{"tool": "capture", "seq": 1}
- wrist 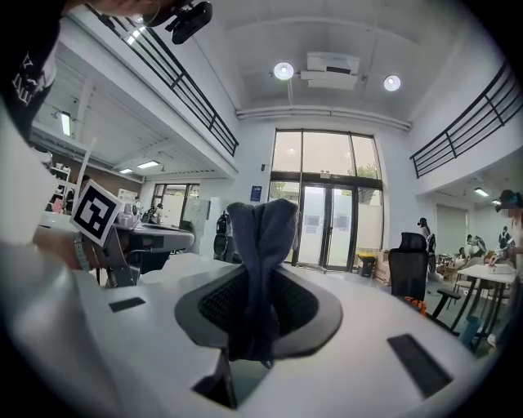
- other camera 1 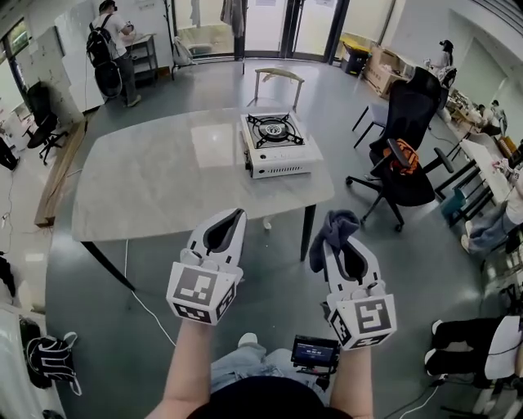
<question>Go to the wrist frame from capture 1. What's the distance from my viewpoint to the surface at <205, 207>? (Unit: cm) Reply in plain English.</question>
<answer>From the lens, the surface at <205, 207> is about 329 centimeters away.</answer>
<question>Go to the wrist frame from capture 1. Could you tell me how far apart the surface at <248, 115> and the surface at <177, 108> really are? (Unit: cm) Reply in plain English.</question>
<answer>Measured in 3D, the distance from the surface at <248, 115> to the surface at <177, 108> is 275 centimeters.</answer>
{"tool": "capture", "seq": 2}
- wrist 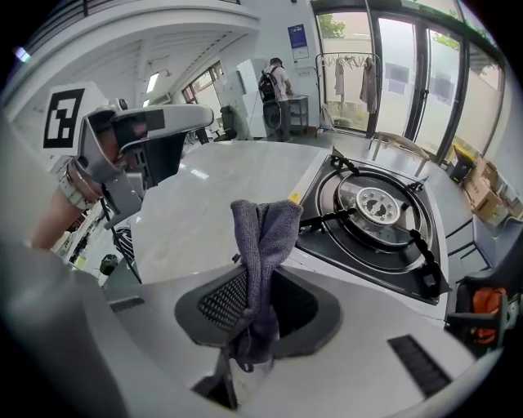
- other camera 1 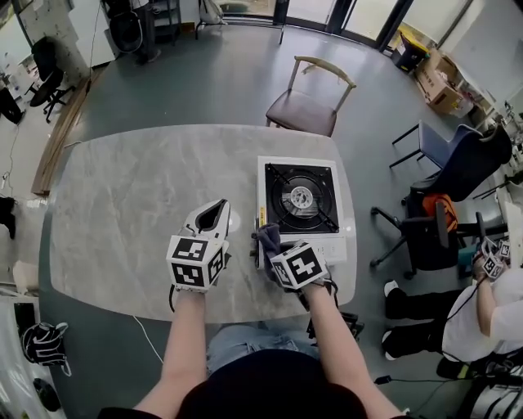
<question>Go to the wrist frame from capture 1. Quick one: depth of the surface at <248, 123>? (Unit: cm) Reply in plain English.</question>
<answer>In camera coordinates, the surface at <248, 123> has a depth of 396 centimeters.</answer>
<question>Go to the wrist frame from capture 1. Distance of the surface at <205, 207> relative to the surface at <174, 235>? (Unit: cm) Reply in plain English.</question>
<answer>distance from the surface at <174, 235> to the surface at <205, 207> is roughly 344 centimeters</answer>
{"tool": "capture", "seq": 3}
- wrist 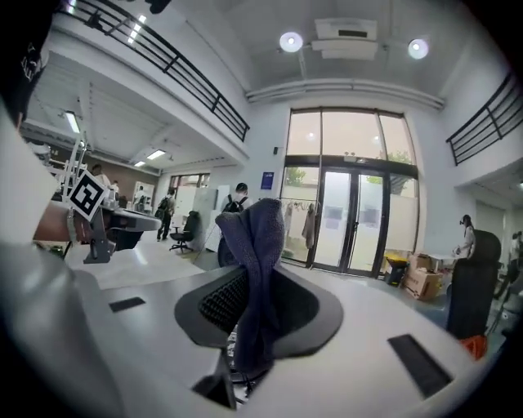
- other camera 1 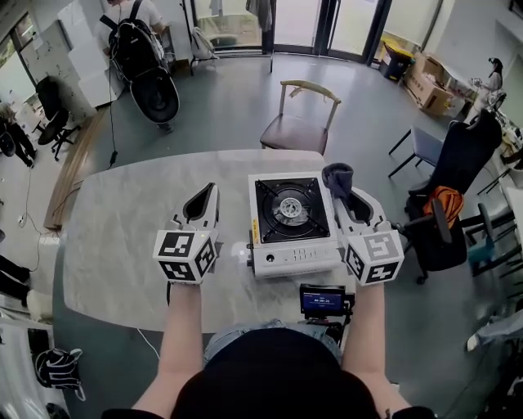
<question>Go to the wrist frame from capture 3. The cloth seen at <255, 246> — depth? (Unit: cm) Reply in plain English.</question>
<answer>The distance from the camera to the cloth seen at <255, 246> is 9 centimeters.</answer>
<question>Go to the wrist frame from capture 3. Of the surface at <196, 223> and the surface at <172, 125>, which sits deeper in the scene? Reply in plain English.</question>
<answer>Seen from the camera, of the surface at <196, 223> and the surface at <172, 125> the further one is the surface at <196, 223>.</answer>
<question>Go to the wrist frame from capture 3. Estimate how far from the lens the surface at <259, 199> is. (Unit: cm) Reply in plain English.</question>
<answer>The distance between the lens and the surface at <259, 199> is 300 centimeters.</answer>
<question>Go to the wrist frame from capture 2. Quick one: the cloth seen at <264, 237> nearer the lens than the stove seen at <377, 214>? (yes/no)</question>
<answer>yes</answer>
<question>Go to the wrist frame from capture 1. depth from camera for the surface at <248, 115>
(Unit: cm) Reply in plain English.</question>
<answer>The scene depth at the surface at <248, 115> is 364 centimeters.</answer>
